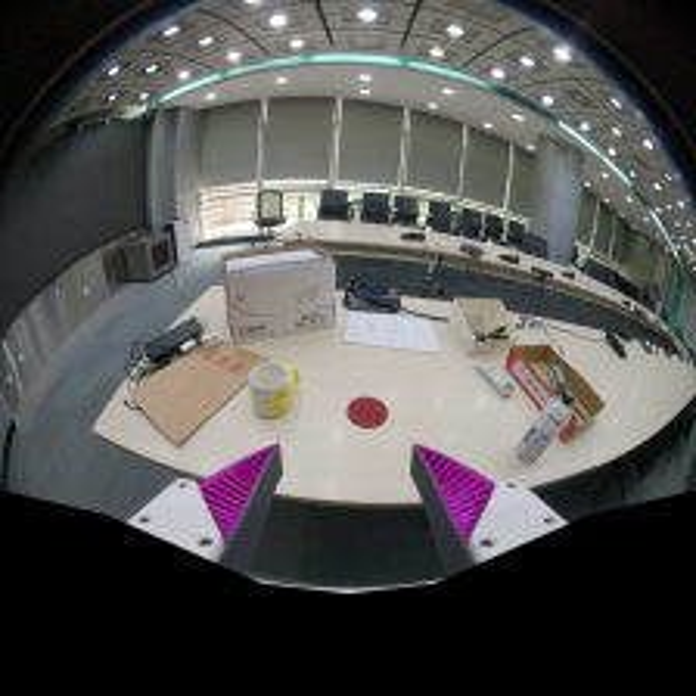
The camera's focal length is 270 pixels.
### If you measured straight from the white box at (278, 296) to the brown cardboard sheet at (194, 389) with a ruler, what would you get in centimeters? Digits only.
33.6

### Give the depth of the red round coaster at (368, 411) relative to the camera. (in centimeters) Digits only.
59.1

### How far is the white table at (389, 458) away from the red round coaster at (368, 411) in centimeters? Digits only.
12.7

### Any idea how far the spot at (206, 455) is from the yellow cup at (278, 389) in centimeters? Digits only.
20.3

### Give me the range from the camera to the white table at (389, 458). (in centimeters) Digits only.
49.2

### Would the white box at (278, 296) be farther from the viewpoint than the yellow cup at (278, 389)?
Yes.

